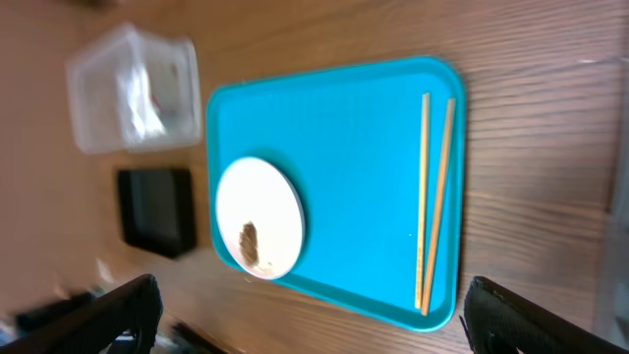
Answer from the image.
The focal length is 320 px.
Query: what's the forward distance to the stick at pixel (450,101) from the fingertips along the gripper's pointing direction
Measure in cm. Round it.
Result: 26 centimeters
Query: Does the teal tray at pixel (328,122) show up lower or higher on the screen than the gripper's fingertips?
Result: Higher
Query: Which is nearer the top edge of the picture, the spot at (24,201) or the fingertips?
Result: The spot at (24,201)
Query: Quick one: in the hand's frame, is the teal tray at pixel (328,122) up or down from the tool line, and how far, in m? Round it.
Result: Down: 0.04 meters
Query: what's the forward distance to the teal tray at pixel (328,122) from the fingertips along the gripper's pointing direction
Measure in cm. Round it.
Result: 34 centimeters
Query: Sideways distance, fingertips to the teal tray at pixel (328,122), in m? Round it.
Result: Right: 0.02 meters
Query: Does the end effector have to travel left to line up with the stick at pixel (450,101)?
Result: No
